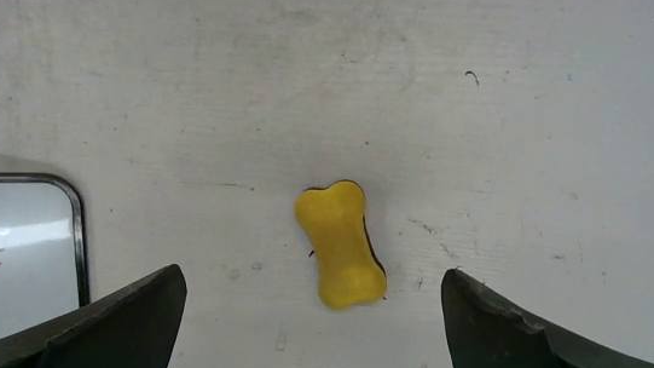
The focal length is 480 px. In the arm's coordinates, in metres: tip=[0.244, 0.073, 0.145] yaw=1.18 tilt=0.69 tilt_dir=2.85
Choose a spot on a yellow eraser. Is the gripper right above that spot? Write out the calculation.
Yellow eraser: pixel (329, 213)
Spot straight below the gripper: (336, 214)
Error right in the image ~ -0.004 m
Error up in the image ~ 0.001 m
Image right, in the arm's axes = (cos(yaw), sin(yaw)) = (cos(1.18), sin(1.18)) = (0.381, 0.925)
Image up, in the arm's axes = (-sin(yaw), cos(yaw)) = (-0.925, 0.381)
Move = error right * image right + error up * image up = -0.004 * (0.381, 0.925) + 0.001 * (-0.925, 0.381) = (-0.002, -0.003) m
New position = tip + move = (0.244, 0.073) + (-0.002, -0.003) = (0.242, 0.070) m
Length of the move = sqrt((-0.002)**2 + (-0.003)**2) = 0.004 m
Lined up (within 0.02 m)? 0.004 < 0.02, so yes
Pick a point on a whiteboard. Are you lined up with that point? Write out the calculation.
Whiteboard: pixel (12, 228)
Spot straight below the gripper: (336, 214)
Error right in the image ~ -0.207 m
Error up in the image ~ -0.017 m
Image right, in the arm's axes = (cos(yaw), sin(yaw)) = (cos(1.18), sin(1.18)) = (0.381, 0.925)
Image up, in the arm's axes = (-sin(yaw), cos(yaw)) = (-0.925, 0.381)
Move = error right * image right + error up * image up = -0.207 * (0.381, 0.925) + (-0.017) * (-0.925, 0.381) = (-0.063, -0.198) m
New position = tip + move = (0.244, 0.073) + (-0.063, -0.198) = (0.181, -0.125) m
Length of the move = sqrt((-0.063)**2 + (-0.198)**2) = 0.208 m
Lined up (within 0.02 m)? 0.208 >= 0.02, so no
